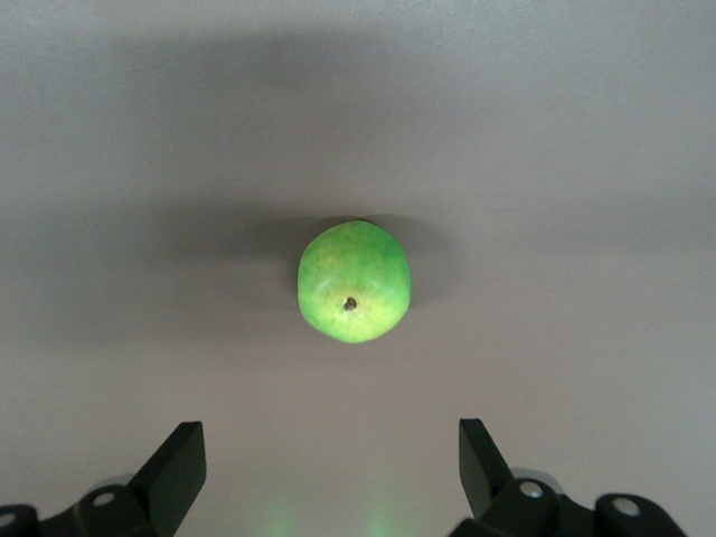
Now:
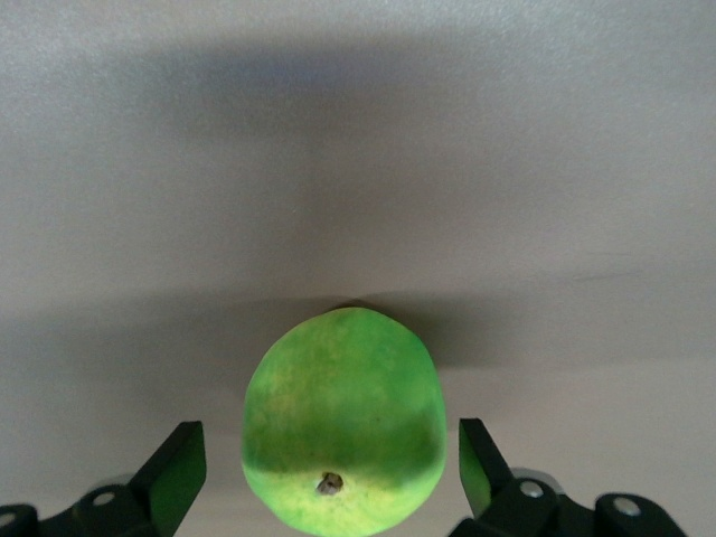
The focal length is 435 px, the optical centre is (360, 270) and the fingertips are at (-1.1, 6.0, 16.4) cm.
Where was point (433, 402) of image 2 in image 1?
[404, 268]
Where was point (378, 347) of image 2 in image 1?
[376, 238]
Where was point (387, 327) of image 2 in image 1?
[380, 230]
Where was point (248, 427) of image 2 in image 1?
[306, 276]
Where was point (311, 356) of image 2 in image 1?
[341, 239]
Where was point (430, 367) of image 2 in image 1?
[403, 254]
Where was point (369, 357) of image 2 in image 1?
[372, 242]
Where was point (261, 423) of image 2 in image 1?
[315, 271]
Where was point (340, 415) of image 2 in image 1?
[359, 265]
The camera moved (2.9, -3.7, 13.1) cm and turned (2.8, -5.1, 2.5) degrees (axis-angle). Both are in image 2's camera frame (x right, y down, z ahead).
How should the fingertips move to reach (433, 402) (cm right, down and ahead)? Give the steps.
In image 1: (404, 268)
Lens distortion: small
Corrected for the turn = (404, 268) rotated by (-2.8, 5.1, -2.5) degrees = (444, 287)
Shift in y = 287 - 402 = -115 px
Pixels from centre = 287 - 270 = 17 px
Depth = (focal length * move down - pixels from centre * move ahead) / shift = (435 * (-3.7) - 17 * 13.1) / (-115) = (-1609.5 - 222.7) / (-115) = -1832.2 / (-115) = 15.9 cm
Right of the camera = (x - centre x) * depth / focal length = (433 - 360) * 15.9 / 435 = 2.7 cm
Down from the camera = (y - centre y) * depth / focal length = (402 - 270) * 15.9 / 435 = 4.8 cm
Offset = (right, down, depth) - fingertips = (2.7, 4.8, 15.9) - (-1.1, 6.0, 16.4) = (3.8, -1.2, -0.5) cm
Between the fingers? maybe
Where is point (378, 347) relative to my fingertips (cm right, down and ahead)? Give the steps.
In image 1: (376, 238)
Lens distortion: small
Corrected for the turn = (376, 238) rotated by (-2.8, 5.1, -2.5) degrees = (414, 258)
Shift in y = 258 - 347 = -89 px
Pixels from centre = 258 - 270 = -12 px
Depth = (focal length * move down - pixels from centre * move ahead) / shift = (435 * (-3.7) - (-12) * 13.1) / (-89) = (-1609.5 - (-157.2)) / (-89) = -1452.3 / (-89) = 16.3 cm
Right of the camera = (x - centre x) * depth / focal length = (378 - 360) * 16.3 / 435 = 0.7 cm
Down from the camera = (y - centre y) * depth / focal length = (347 - 270) * 16.3 / 435 = 2.9 cm
Offset = (right, down, depth) - fingertips = (0.7, 2.9, 16.3) - (-1.1, 6.0, 16.4) = (1.8, -3.1, -0.1) cm
Between the fingers? no
